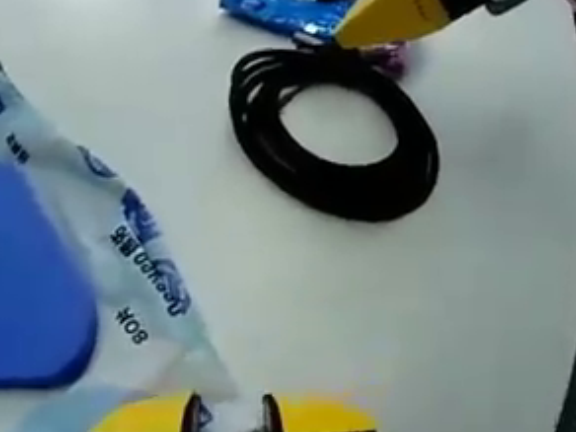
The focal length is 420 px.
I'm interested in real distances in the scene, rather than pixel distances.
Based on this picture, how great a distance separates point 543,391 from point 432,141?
132 mm

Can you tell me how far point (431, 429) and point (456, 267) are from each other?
7.0cm

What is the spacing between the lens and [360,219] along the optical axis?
177 millimetres

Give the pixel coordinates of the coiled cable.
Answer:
(332, 129)

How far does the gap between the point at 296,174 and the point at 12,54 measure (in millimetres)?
215

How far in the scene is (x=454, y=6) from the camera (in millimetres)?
142

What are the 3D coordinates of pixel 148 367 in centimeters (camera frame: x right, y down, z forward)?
(-4.5, 5.0, 12.6)

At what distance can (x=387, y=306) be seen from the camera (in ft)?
0.512

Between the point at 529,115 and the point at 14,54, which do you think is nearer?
the point at 14,54

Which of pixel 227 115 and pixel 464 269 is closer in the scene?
pixel 464 269

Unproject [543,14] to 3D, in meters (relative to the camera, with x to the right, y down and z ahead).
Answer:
(0.335, -0.248, 0.413)

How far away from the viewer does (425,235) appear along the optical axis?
179mm

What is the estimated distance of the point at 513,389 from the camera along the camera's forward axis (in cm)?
14.1

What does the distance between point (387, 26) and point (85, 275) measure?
0.498 ft

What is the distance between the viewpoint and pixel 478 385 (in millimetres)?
141

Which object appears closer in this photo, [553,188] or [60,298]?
[60,298]

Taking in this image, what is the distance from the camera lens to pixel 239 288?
0.497 ft

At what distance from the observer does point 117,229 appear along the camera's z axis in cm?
14.9
